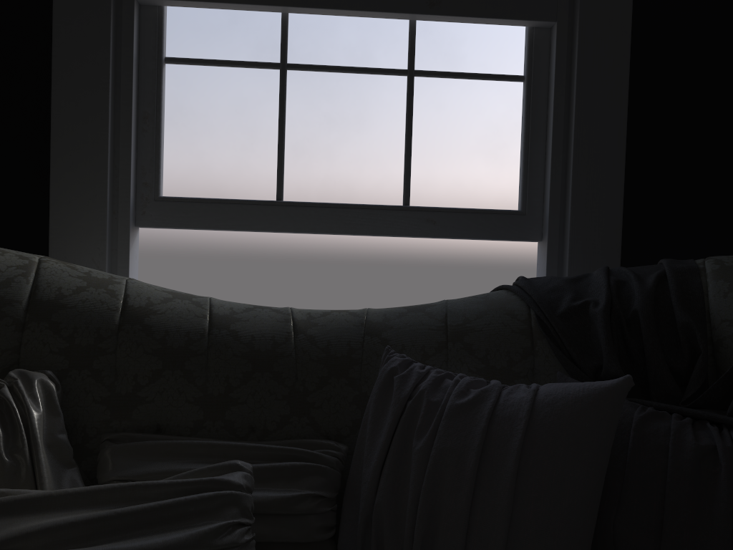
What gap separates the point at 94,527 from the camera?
1.04m

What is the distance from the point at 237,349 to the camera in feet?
4.99

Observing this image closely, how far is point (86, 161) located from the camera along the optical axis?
1.99 metres

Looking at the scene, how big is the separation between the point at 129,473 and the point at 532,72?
174 cm

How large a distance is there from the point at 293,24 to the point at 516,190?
3.06 feet

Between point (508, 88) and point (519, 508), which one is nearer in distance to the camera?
point (519, 508)

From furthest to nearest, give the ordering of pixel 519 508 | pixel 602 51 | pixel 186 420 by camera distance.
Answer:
pixel 602 51 → pixel 186 420 → pixel 519 508

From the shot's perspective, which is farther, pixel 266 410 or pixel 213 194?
pixel 213 194

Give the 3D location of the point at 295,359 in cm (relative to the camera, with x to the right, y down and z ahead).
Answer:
(-17, 17, 153)

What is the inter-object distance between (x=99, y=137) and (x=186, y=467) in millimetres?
1172

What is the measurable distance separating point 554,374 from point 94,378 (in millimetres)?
1063

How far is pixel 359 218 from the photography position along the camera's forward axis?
212 centimetres

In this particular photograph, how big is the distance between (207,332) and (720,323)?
3.87 feet

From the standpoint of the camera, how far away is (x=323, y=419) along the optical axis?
58.4 inches

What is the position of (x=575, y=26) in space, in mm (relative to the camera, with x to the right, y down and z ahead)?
(687, -858, 2082)

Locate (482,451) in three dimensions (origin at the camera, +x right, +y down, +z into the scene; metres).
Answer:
(0.22, 0.31, 1.18)

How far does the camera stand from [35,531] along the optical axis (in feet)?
3.28

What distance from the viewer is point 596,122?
2.08 meters

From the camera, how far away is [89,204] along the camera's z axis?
1991 millimetres

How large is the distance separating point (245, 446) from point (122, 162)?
3.66 feet

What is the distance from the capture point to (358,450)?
138cm

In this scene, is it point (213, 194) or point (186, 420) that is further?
point (213, 194)

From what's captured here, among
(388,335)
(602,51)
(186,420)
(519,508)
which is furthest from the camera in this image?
(602,51)
